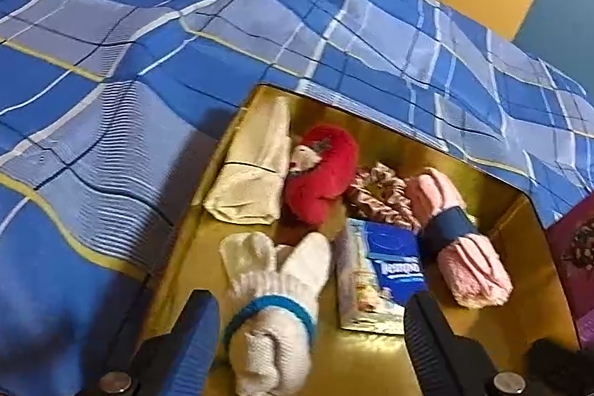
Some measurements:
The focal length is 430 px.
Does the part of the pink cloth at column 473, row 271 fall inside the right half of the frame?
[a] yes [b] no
[a] yes
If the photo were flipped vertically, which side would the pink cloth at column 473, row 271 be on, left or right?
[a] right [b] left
[a] right
